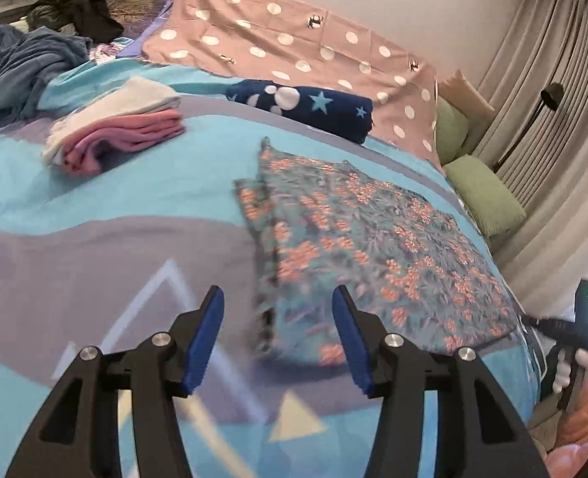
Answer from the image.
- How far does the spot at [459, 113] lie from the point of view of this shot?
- It's roughly 47.4 in from the lens.
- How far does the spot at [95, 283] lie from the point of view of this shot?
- It's roughly 5.8 in from the lens.
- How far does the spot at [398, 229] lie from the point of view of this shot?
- It's roughly 12.8 in from the lens.
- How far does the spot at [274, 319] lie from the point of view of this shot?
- It's roughly 6.4 in from the lens.
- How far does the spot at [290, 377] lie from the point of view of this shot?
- It's roughly 6.1 in from the lens.
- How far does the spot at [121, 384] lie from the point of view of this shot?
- It's roughly 2.3 in from the lens.
